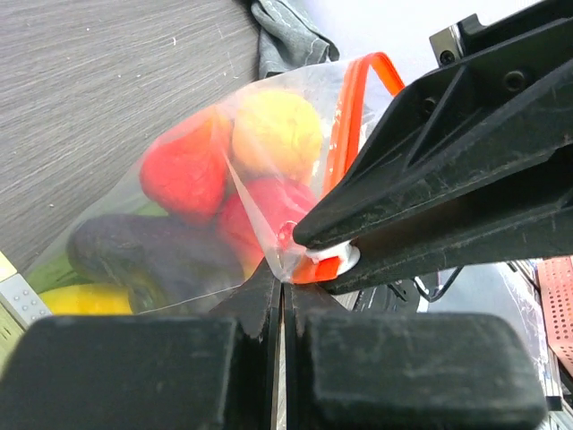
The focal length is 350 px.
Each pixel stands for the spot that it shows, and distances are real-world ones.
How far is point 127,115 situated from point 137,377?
37.1 cm

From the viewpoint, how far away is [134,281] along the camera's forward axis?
0.264 meters

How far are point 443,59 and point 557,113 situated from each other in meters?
0.063

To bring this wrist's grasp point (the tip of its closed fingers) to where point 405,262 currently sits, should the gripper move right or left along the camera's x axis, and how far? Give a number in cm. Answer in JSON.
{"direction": "right", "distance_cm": 3.6}

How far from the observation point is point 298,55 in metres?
0.546

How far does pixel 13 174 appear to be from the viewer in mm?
267

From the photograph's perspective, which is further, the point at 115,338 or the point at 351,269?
the point at 351,269

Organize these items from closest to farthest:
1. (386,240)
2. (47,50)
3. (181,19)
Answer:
(386,240) → (47,50) → (181,19)

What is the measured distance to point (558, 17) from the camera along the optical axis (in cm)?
11.0

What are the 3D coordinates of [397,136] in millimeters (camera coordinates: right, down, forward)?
(40, -29, 127)

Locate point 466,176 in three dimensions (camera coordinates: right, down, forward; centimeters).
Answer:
(4.5, -1.0, 8.8)

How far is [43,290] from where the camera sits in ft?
0.800

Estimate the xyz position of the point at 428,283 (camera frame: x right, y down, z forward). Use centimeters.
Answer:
(23.4, 11.1, 57.7)

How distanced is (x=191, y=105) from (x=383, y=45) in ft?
1.556

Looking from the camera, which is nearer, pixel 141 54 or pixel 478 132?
pixel 478 132

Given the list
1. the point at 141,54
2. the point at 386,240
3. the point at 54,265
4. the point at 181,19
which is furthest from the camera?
the point at 181,19

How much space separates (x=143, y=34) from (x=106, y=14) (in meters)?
0.040

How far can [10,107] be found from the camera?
0.284 m

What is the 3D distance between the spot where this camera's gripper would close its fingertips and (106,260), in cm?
18.2

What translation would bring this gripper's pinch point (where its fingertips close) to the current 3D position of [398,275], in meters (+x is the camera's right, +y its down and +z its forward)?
(0.035, 0.000, -0.048)

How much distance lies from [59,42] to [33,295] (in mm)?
277

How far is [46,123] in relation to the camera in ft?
0.974

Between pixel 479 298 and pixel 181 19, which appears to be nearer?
pixel 181 19

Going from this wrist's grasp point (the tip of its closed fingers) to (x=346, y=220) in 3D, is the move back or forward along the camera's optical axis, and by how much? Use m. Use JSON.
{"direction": "back", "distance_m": 0.052}

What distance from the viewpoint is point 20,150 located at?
0.905 feet

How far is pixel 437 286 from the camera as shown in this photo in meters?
0.590

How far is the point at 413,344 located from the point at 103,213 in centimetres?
30.5
